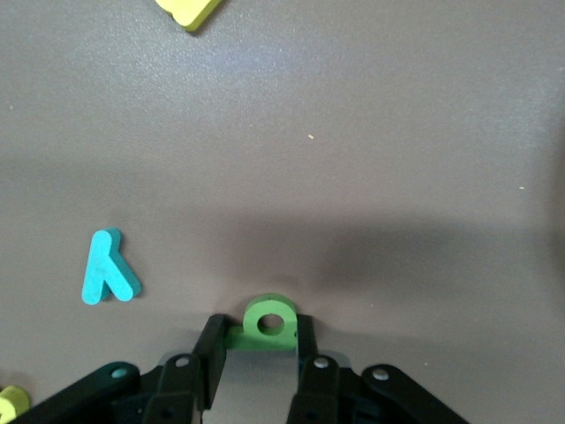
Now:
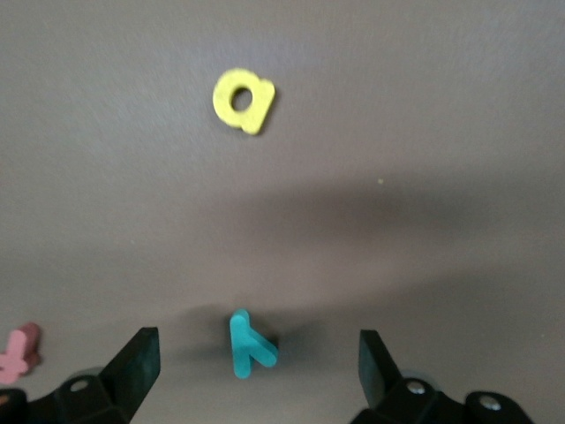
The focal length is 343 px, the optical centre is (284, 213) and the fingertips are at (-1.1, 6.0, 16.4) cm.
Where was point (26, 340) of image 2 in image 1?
out of view
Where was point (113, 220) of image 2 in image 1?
out of view
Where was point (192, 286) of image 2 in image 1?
[68, 185]
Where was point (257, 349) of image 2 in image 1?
[114, 275]
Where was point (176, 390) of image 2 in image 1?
[15, 293]
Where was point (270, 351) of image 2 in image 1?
[128, 282]
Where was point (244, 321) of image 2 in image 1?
[111, 242]
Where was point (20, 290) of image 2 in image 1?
out of view
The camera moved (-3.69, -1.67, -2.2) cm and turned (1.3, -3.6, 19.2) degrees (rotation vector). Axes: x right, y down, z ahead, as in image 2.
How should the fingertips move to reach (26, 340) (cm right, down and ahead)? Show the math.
Same point in image 1: out of view, so can't triangulate
Depth ~ 17.7 cm
Right of the camera ~ -13.5 cm
Down from the camera ~ 6.6 cm
From the fingertips = (right, down, depth) - fingertips = (-13.5, 6.6, 17.7) - (-1.1, 6.0, 16.4) = (-12.4, 0.6, 1.3) cm
Is that point where the fingertips would close? no
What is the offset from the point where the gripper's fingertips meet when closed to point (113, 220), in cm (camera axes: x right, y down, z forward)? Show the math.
Same point in image 1: out of view, so can't triangulate
Depth ~ 17.2 cm
Right of the camera = (x - centre x) * depth / focal length = (113 - 284) * 17.2 / 343 = -8.6 cm
Down from the camera = (y - centre y) * depth / focal length = (220 - 213) * 17.2 / 343 = 0.4 cm
From the fingertips = (right, down, depth) - fingertips = (-8.6, 0.4, 17.2) - (-1.1, 6.0, 16.4) = (-7.5, -5.6, 0.8) cm
Is that point where the fingertips would close? no
